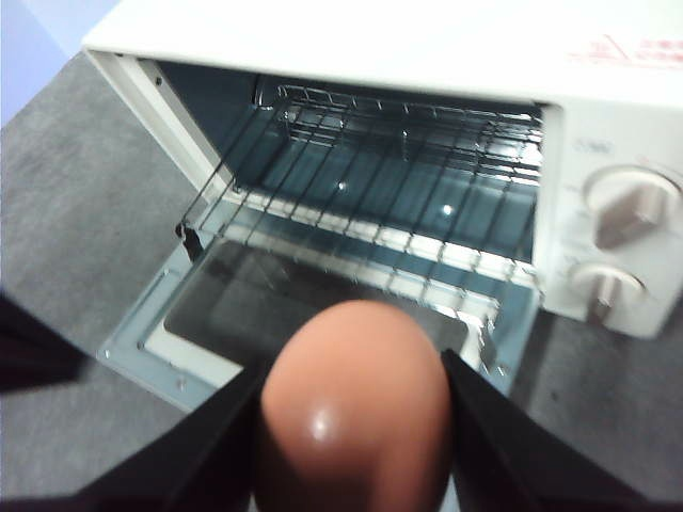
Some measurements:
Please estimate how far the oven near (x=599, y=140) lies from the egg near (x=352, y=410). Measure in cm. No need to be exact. Approximately 15cm.
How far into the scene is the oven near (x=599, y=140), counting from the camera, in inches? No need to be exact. Around 7in.
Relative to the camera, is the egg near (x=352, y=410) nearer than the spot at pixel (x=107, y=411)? yes
